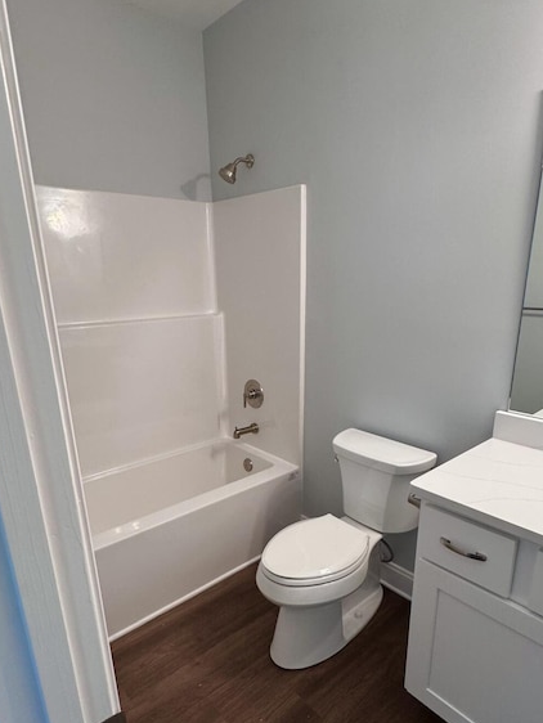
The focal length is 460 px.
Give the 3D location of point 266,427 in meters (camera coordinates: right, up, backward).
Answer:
(-0.02, -0.38, -2.51)

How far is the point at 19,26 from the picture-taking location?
203 centimetres

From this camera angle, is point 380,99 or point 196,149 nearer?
point 380,99

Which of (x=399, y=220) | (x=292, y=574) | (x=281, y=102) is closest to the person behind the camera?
(x=292, y=574)

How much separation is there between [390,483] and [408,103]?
4.51 feet

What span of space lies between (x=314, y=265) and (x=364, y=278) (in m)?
0.28

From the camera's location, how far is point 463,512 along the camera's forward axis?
112 cm

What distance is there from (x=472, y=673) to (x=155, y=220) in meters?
2.32

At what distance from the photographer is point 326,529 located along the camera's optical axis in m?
1.74

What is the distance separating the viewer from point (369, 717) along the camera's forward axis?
139 centimetres

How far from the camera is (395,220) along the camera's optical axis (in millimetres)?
1821

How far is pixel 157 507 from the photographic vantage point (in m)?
2.49

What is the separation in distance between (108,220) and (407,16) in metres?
1.47

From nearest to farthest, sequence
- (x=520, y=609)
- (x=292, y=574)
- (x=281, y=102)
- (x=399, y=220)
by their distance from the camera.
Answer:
(x=520, y=609)
(x=292, y=574)
(x=399, y=220)
(x=281, y=102)

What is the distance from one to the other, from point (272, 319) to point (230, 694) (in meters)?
1.64

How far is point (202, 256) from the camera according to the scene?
2.66 metres

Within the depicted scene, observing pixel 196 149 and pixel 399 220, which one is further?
pixel 196 149

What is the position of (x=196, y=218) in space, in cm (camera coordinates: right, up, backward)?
(-41, 76, -261)

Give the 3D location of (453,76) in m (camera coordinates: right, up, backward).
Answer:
(0.60, 0.92, -1.62)

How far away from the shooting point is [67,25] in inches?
83.4

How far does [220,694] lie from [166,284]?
191 centimetres

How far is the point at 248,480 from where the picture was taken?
2197mm

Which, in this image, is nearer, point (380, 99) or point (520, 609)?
point (520, 609)
